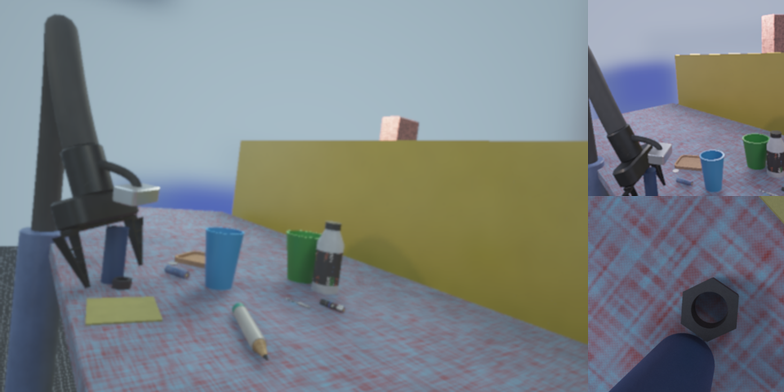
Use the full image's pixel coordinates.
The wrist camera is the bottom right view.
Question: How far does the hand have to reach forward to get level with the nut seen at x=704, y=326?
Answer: Approx. 6 millimeters

